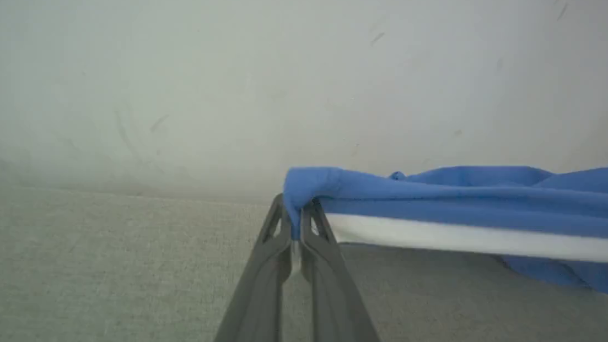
Judging from the image, how far is the surface at <423, 45> from the surface at <74, 213>?
A: 31.7 cm
B: 45.4 cm
C: 65.1 cm
=> A: 31.7 cm
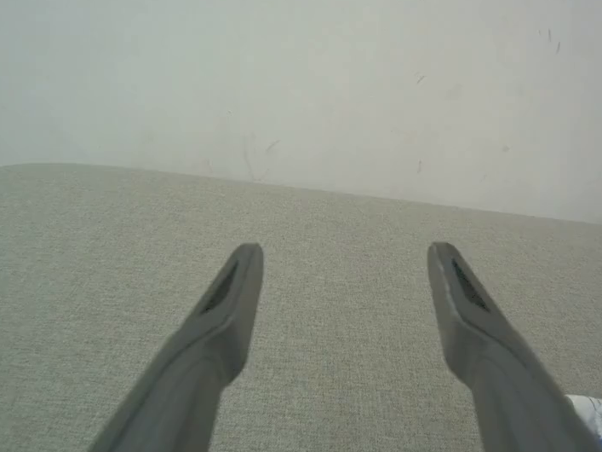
Judging from the image, how far is the surface at <75, 325> from the surface at <145, 159>?
A: 42.8 cm
B: 94.0 cm
=> A: 42.8 cm
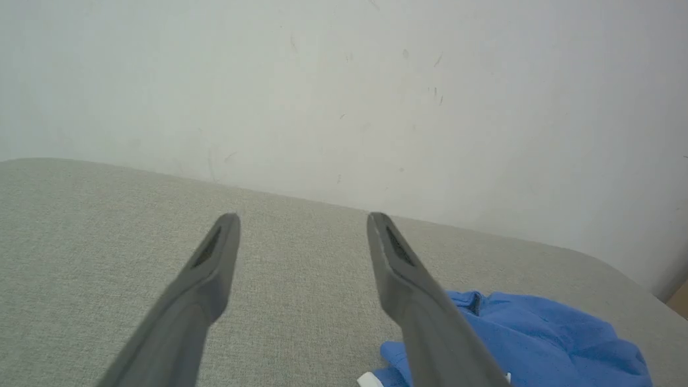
Judging from the image, how far is the surface at <589, 258> from the surface at <84, 303>?
A: 305.2 cm
B: 74.6 cm
C: 36.9 cm
D: 150.9 cm
=> B: 74.6 cm
